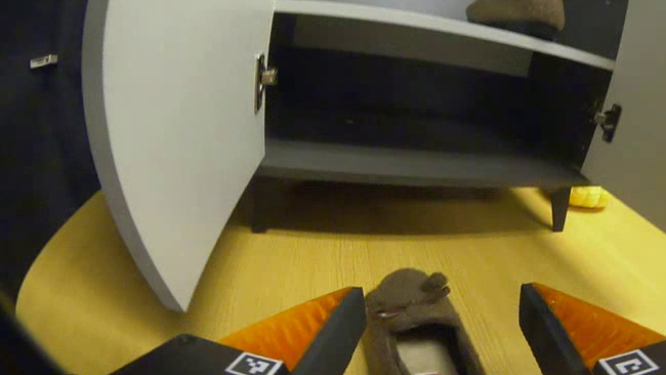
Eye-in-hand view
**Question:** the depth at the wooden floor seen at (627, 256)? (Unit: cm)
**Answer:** 37.8

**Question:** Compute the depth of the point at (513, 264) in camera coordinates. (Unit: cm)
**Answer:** 40.6

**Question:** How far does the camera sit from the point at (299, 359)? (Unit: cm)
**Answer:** 10.1

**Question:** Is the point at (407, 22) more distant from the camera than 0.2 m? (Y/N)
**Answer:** Y.

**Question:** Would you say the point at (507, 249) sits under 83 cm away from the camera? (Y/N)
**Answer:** Y.

